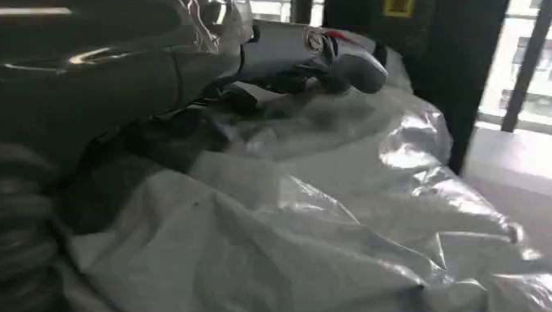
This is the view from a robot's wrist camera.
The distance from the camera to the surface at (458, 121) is 0.304 m.
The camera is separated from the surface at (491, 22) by 0.259 m.
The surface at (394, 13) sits 0.290 m from the camera.
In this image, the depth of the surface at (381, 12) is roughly 0.295 m.
